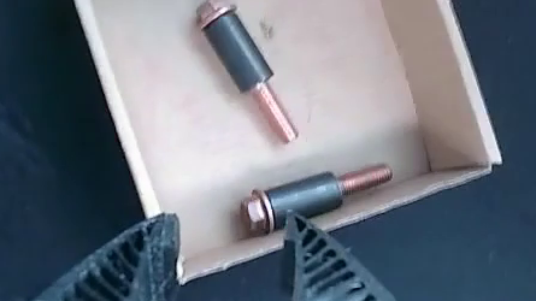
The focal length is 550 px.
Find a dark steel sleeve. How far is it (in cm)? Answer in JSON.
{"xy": [233, 43], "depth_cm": 25.5}
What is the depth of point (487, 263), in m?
0.287
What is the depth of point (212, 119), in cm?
26.4
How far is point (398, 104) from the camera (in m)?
0.282
